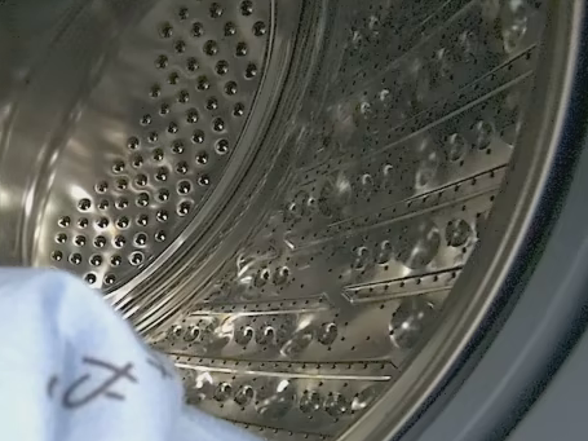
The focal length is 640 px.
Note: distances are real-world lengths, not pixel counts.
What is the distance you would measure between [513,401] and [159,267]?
28.7 cm

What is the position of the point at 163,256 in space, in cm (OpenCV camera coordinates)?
(-8.9, 2.4, 44.4)

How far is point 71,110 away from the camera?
0.366m

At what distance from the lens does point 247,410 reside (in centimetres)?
36.4

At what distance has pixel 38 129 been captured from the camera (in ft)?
1.170

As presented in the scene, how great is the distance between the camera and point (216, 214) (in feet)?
1.465

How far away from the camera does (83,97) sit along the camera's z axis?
36.6cm

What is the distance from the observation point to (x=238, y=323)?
41.3 cm

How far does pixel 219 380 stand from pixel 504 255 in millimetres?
220

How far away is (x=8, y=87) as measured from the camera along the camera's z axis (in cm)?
33.3

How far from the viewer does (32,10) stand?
321 millimetres

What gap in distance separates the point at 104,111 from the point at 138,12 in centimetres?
6.1

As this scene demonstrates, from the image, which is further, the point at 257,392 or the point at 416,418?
the point at 257,392

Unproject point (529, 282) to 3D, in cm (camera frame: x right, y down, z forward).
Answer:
(6.4, 1.8, 20.6)

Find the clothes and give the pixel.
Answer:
(14, 387)

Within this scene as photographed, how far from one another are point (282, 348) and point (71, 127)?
0.592 ft
